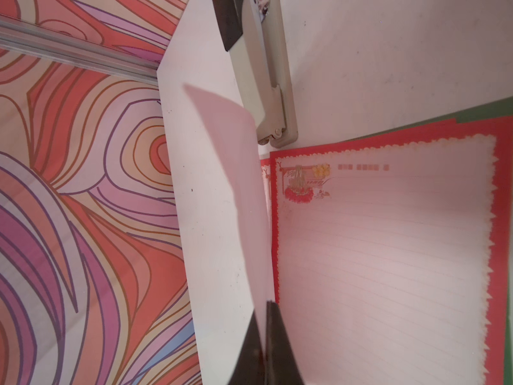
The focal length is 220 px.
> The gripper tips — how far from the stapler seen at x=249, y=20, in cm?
22.4
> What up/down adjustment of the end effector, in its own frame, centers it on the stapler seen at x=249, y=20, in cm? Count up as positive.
13.1
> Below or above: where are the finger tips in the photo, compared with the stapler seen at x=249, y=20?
below
